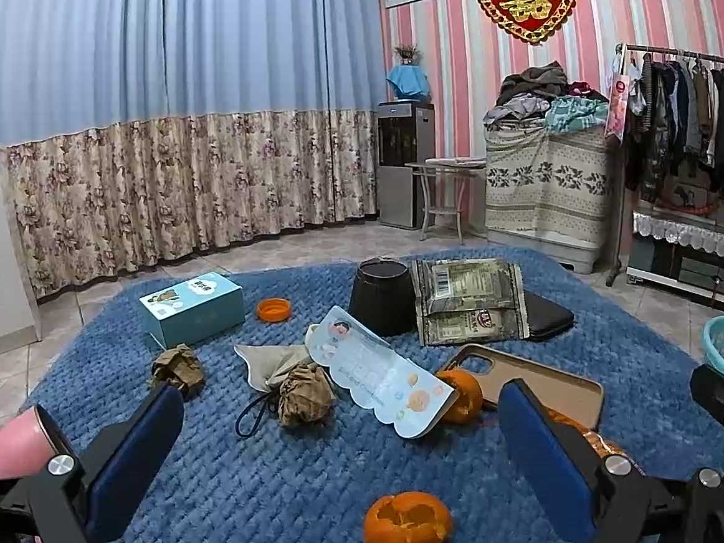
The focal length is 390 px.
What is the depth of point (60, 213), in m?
1.822
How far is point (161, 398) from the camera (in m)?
0.094
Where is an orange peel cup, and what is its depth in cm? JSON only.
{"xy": [405, 526], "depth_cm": 16.6}
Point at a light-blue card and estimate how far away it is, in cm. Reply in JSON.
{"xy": [379, 373], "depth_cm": 31.3}
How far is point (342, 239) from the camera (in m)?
2.771
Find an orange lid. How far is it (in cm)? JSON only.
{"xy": [275, 309], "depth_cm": 46.7}
